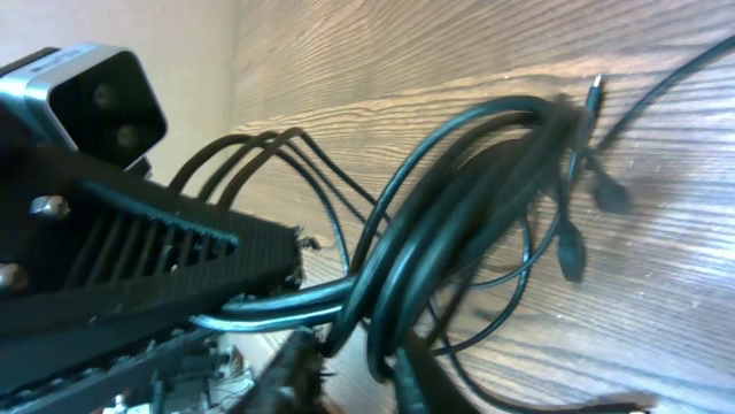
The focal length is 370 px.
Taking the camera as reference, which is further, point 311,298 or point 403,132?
point 403,132

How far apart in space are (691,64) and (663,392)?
0.551 feet

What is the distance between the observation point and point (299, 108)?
54.4 centimetres

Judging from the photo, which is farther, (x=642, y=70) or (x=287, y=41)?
(x=287, y=41)

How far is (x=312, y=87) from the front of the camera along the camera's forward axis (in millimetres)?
514

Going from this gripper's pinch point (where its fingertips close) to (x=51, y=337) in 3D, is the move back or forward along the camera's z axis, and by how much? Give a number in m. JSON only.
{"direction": "back", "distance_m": 0.018}

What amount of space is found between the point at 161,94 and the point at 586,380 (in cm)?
82.2

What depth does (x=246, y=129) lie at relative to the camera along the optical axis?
73.2 cm

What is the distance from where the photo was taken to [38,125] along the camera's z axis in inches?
5.12

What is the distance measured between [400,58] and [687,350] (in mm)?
312

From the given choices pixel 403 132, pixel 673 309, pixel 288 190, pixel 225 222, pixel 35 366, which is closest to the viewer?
pixel 35 366

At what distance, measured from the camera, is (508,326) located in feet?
0.858

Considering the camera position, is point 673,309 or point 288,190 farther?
point 288,190

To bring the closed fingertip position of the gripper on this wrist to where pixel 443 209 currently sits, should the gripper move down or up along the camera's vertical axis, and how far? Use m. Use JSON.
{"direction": "up", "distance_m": 0.034}

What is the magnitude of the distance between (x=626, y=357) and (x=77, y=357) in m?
0.247

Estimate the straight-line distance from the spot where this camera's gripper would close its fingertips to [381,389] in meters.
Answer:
0.310

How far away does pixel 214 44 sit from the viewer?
0.793 metres

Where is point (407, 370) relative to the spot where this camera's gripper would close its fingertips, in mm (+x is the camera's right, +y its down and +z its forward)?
(8, -3, -24)

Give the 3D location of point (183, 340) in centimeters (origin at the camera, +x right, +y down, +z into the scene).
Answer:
(-4.7, 3.6, 9.7)

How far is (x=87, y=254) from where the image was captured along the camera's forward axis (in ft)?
0.318

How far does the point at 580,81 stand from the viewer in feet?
0.754

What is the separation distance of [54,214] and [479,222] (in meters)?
0.108

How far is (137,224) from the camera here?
0.104 meters

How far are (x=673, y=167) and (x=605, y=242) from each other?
0.169ft

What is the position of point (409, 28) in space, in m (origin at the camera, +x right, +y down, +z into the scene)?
(0.044, -0.171, 0.360)

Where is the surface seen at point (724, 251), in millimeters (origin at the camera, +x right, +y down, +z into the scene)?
(170, 22, 174)

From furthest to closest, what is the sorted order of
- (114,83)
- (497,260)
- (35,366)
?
(497,260) → (114,83) → (35,366)
